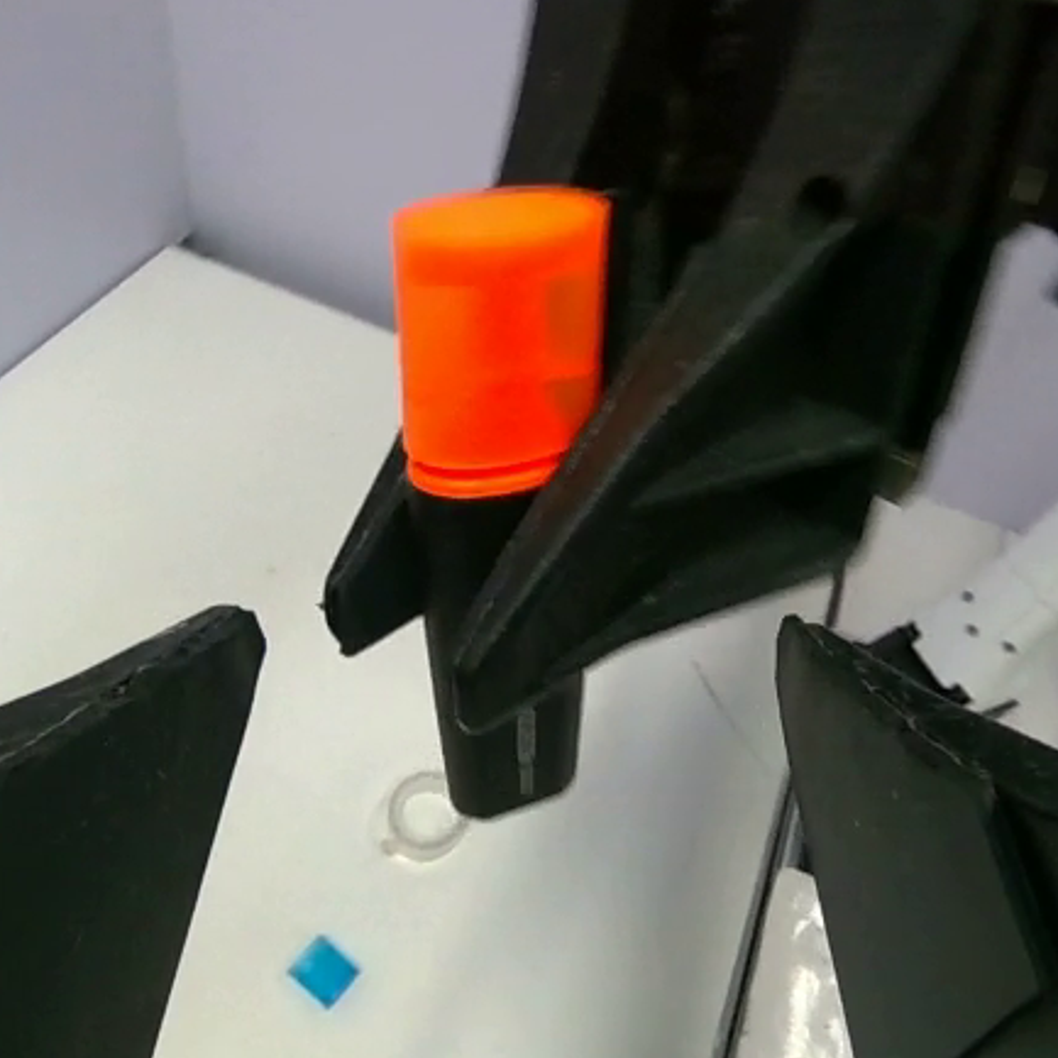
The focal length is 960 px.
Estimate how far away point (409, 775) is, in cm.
63.0
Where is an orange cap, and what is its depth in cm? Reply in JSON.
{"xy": [497, 265], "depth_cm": 11.2}
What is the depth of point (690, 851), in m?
0.63
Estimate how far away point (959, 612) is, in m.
0.55
